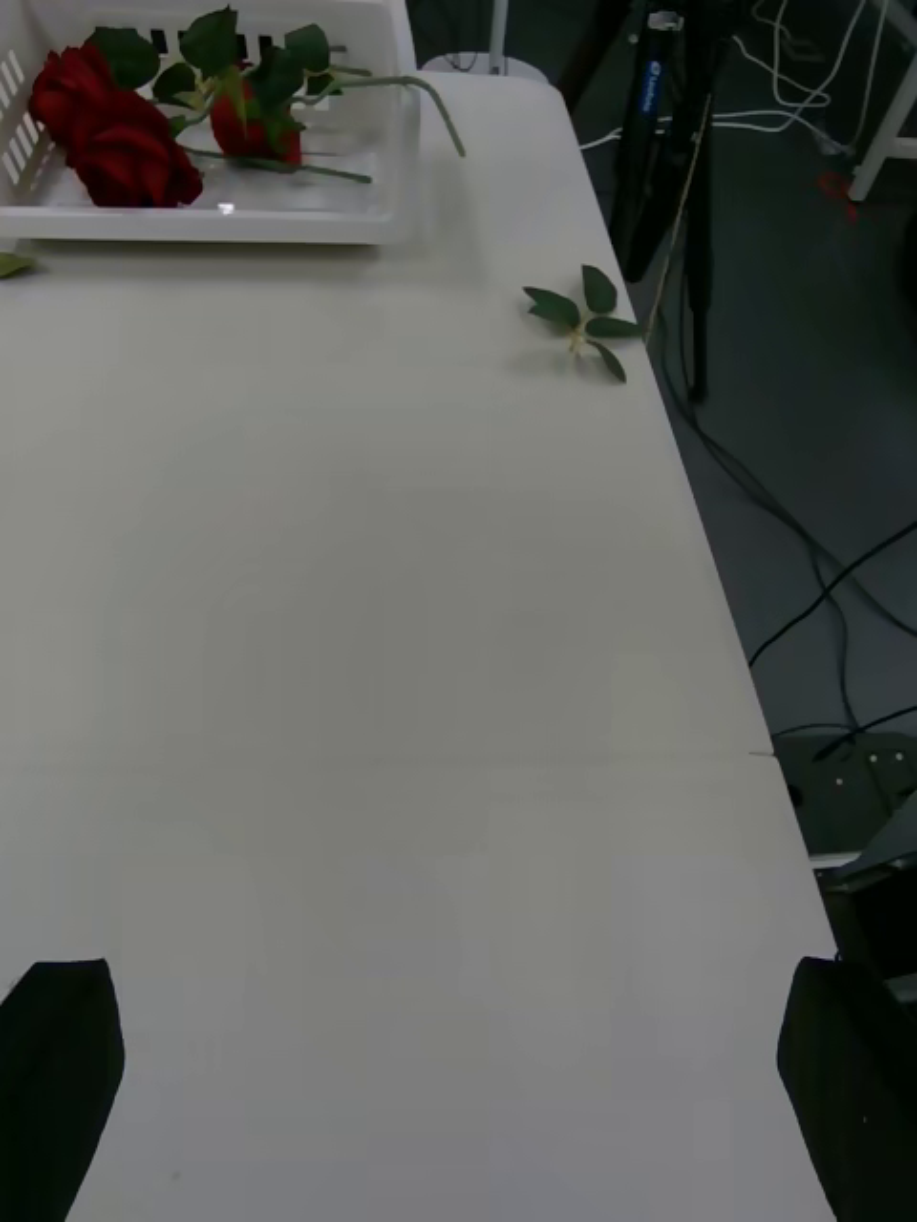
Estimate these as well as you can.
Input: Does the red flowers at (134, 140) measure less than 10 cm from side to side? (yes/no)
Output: Yes.
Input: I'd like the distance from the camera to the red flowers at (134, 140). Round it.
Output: About 59 cm.
